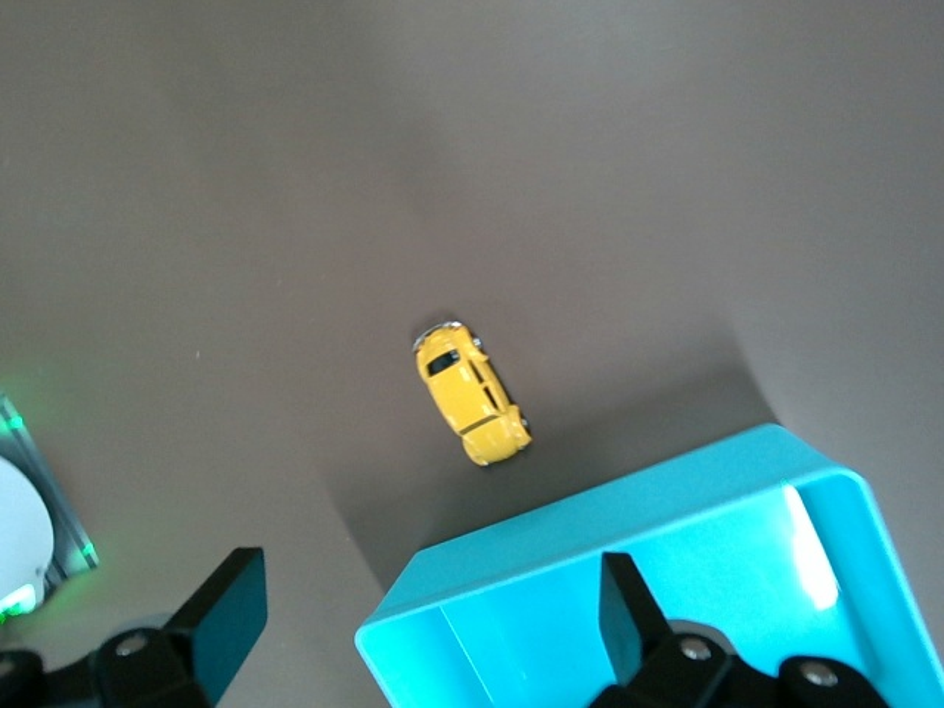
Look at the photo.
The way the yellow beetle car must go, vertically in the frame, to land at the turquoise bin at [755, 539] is down.
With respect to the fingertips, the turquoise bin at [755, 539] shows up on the right side of the frame.
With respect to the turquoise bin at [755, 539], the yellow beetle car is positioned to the left in the frame.
